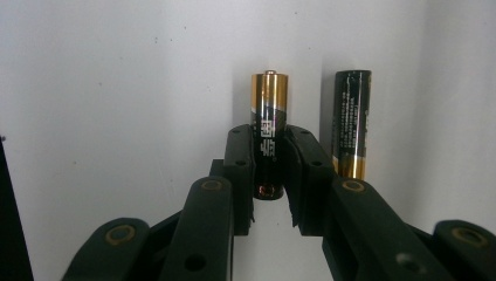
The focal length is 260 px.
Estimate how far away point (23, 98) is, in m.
0.108
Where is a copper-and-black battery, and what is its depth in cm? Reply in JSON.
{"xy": [352, 90], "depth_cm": 10.2}
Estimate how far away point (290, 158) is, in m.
0.083
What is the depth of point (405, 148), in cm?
12.3
